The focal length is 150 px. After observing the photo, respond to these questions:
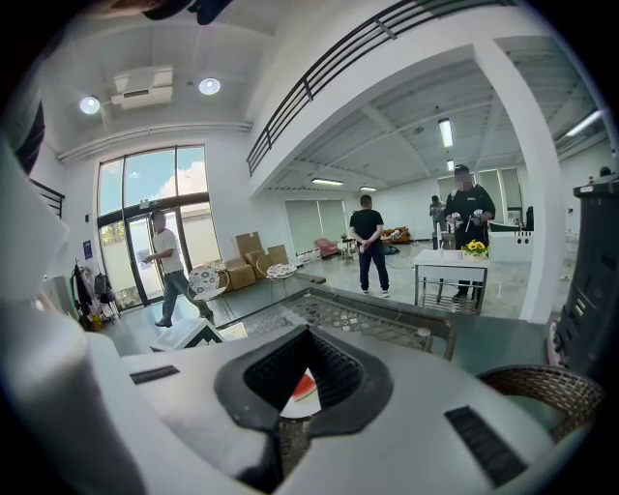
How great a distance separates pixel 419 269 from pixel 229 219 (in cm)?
399.2

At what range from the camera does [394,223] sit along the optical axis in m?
4.914

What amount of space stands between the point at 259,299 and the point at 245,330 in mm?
1964

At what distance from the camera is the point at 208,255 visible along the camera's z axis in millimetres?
3344

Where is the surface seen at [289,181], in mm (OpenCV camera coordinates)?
(-562, -1940, 3686)

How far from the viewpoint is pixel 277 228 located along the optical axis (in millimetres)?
4262

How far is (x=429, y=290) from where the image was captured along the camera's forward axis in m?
1.627

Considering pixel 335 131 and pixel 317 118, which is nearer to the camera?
pixel 317 118

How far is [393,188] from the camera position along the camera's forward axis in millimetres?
4583

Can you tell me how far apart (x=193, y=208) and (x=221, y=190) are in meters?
0.858

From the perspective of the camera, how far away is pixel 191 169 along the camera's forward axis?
9.500ft

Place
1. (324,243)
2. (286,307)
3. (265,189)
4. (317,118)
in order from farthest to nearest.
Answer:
(324,243) → (265,189) → (317,118) → (286,307)

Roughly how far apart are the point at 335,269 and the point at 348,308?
3.329 m

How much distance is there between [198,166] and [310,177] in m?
3.076

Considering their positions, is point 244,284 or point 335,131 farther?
point 244,284

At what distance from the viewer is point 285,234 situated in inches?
174.29

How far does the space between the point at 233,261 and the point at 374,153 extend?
13.001 ft

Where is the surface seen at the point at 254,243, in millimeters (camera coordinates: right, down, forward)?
(-1450, -258, 3663)

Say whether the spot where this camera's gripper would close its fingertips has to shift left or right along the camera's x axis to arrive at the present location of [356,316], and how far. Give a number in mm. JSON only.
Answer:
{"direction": "right", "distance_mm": 146}

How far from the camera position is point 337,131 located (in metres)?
1.909

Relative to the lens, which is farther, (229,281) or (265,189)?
(265,189)

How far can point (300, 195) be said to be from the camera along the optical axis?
465.0 cm

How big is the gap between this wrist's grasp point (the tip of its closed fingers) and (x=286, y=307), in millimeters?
488

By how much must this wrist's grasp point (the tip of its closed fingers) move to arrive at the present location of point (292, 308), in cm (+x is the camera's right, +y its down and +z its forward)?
(-6.3, 16.5, 44.0)

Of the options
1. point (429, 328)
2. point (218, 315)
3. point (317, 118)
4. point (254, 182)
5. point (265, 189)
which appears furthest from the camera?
point (265, 189)

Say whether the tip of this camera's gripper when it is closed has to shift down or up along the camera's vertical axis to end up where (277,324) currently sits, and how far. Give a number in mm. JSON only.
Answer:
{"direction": "down", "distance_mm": 189}

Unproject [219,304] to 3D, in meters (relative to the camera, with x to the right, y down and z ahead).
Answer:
(-1.627, 0.909, 2.279)
